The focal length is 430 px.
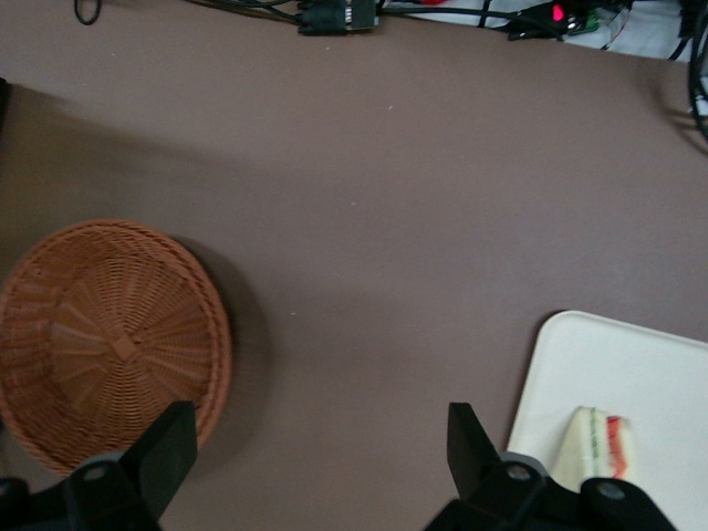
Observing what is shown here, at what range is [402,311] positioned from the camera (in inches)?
18.51

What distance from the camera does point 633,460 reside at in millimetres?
402

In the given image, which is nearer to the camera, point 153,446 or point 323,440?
point 153,446

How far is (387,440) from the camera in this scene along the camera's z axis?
0.471 meters

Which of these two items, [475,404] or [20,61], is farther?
[20,61]

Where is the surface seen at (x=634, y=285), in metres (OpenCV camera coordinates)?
(0.283, 0.015, 0.435)

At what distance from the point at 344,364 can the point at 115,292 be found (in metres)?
0.282

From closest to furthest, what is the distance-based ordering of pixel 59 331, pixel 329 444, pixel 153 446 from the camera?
pixel 153 446 → pixel 329 444 → pixel 59 331

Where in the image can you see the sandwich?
(594, 444)

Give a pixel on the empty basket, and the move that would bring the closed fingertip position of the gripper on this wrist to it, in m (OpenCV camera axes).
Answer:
(105,336), offset (-0.285, 0.025, 0.340)

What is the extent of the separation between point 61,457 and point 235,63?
49.1 centimetres

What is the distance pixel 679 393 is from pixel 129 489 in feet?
1.647

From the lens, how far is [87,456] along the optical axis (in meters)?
0.484

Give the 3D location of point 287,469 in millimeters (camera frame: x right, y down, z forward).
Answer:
(-80, 226, 487)

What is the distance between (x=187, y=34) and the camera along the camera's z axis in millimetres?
512

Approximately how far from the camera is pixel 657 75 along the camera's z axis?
0.433 m

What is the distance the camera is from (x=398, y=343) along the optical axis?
470mm

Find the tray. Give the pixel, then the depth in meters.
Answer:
(646, 371), 0.430 meters

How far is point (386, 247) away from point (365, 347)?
11.4 cm

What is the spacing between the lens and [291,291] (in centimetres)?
48.8
